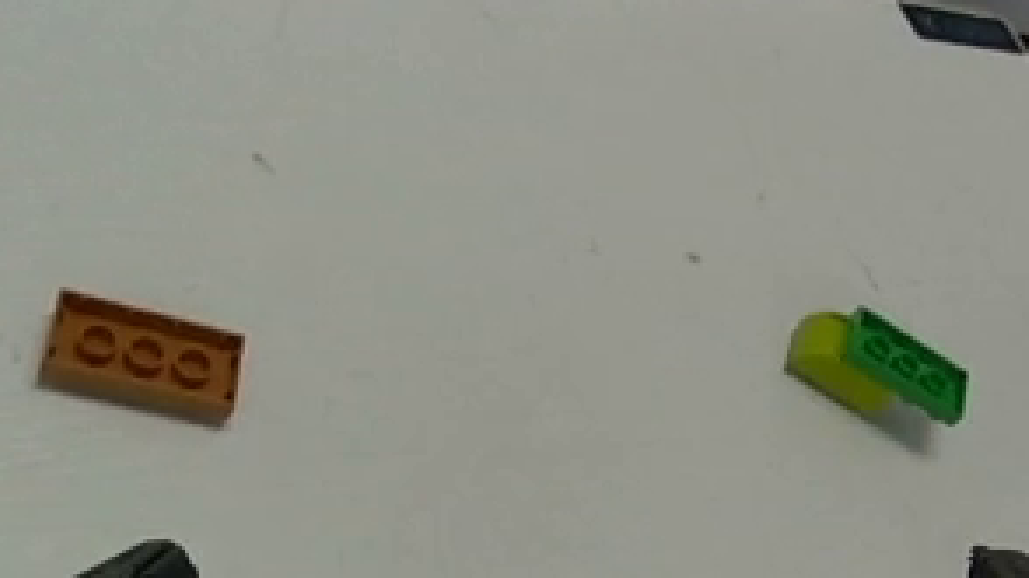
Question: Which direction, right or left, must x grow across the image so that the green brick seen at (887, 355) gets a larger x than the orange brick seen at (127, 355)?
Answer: right

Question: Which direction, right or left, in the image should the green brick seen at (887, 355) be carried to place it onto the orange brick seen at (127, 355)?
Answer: left

